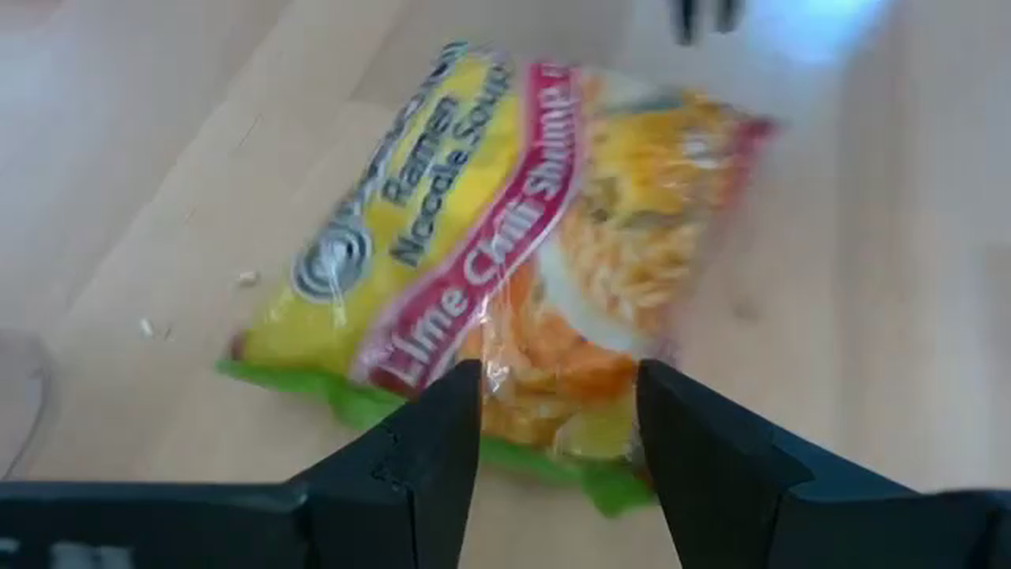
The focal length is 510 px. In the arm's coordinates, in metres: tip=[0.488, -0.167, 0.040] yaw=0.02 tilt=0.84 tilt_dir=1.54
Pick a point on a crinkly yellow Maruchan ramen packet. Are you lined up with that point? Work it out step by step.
Crinkly yellow Maruchan ramen packet: pixel (507, 247)
Where the gripper would land, going straight down: (551, 394)
Offset right in the image ≈ -0.010 m
Offset up in the image ≈ 0.036 m
Image right, in the arm's axes = (cos(yaw), sin(yaw)) = (cos(0.02), sin(0.02)) = (1.000, 0.020)
Image up, in the arm's axes = (-sin(yaw), cos(yaw)) = (-0.020, 1.000)
Move = offset right × image right + offset up × image up = -0.010 × (1.000, 0.020) + 0.036 × (-0.020, 1.000) = (-0.011, 0.036) m
Target = tip + move = (0.488, -0.167) + (-0.011, 0.036) = (0.477, -0.131) m
Length of the move = √((-0.011)² + 0.036²) = 0.038 m
Lined up (within 0.02 m)? 0.038 ≥ 0.02, so no
